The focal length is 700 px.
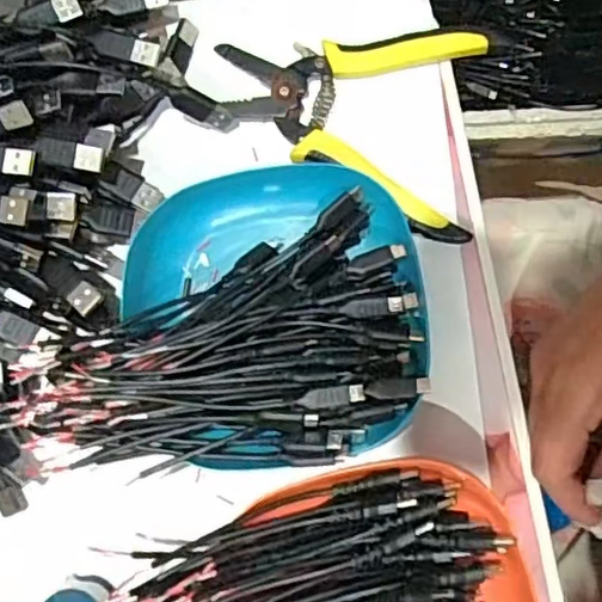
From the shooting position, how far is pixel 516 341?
1.274ft

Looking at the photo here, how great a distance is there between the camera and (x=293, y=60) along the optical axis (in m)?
0.378

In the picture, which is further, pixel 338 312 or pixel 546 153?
pixel 546 153

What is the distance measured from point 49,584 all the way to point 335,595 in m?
0.140

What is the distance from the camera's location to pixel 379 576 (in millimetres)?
322

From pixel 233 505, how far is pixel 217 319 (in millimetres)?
91

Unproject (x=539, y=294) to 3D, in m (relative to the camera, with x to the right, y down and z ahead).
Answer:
(0.134, -0.005, 0.388)

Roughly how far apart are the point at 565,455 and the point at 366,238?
5.43 inches

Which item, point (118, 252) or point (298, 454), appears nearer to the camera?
point (298, 454)

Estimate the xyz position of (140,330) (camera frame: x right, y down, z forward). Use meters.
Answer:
(-0.074, 0.011, 0.343)

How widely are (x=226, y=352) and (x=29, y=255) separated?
0.347 ft

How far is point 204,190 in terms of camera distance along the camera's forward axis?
0.350 meters

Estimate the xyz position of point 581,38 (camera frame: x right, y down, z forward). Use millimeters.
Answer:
(264, -247, 612)

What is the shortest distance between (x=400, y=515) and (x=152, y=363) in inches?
5.07

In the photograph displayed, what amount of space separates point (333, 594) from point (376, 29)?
0.278 meters

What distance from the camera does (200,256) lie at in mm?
369

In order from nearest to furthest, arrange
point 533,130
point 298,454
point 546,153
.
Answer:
point 298,454 < point 533,130 < point 546,153

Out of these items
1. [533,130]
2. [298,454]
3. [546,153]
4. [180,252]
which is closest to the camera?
[298,454]

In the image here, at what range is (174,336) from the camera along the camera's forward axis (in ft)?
1.111

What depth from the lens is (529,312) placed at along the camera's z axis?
0.387 metres

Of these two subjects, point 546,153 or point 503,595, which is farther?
point 546,153

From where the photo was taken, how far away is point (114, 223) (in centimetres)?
35.8

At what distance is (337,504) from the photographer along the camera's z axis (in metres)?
0.331
